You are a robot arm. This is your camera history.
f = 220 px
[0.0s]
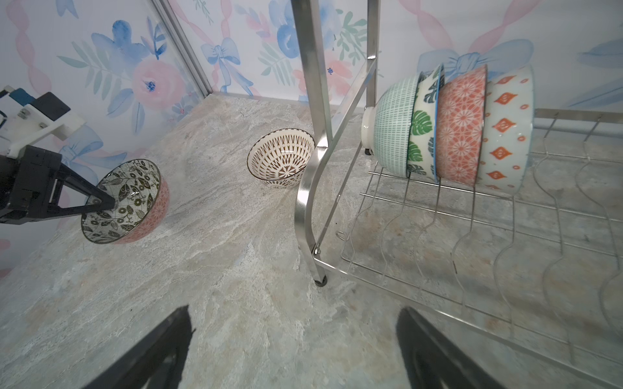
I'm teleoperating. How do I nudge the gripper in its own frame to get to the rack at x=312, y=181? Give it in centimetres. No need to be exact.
right 2, up 1, forward 11
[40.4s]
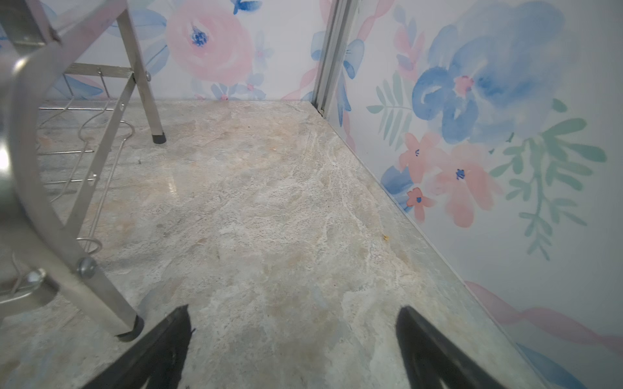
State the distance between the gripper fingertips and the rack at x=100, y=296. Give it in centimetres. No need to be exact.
11
